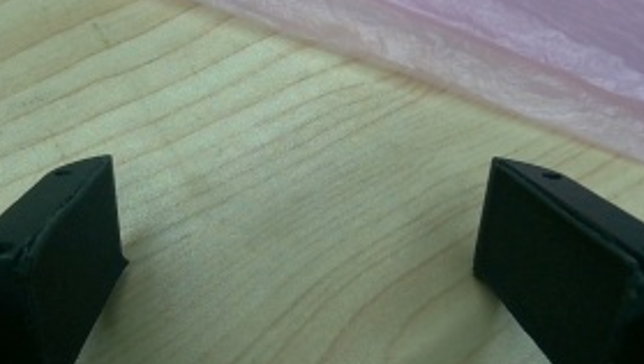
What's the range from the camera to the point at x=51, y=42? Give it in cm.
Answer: 12.4 cm.
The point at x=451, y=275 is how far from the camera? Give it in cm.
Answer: 10.9 cm.
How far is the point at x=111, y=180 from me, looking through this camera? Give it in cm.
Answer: 8.6 cm.
